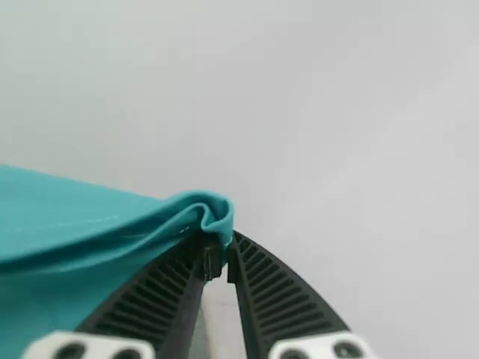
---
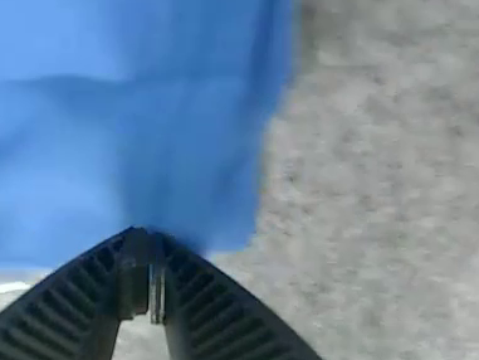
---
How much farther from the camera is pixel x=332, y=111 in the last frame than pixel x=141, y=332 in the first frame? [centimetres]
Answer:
8.2
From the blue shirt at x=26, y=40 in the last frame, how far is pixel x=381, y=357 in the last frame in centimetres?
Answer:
15.8
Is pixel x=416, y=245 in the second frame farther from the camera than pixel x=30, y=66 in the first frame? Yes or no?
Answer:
no
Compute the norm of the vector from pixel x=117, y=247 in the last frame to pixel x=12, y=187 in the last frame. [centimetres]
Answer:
4.9
